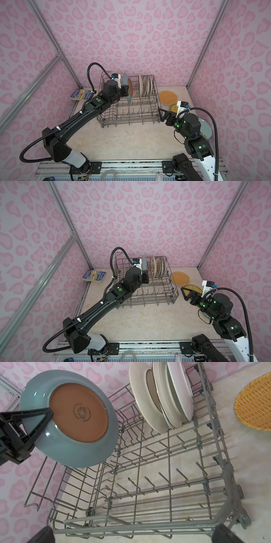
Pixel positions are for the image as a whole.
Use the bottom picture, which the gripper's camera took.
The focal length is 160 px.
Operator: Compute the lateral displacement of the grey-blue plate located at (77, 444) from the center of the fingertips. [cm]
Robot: Something like 10.7 cm to the left.
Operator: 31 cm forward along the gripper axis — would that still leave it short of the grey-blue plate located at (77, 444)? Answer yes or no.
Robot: No
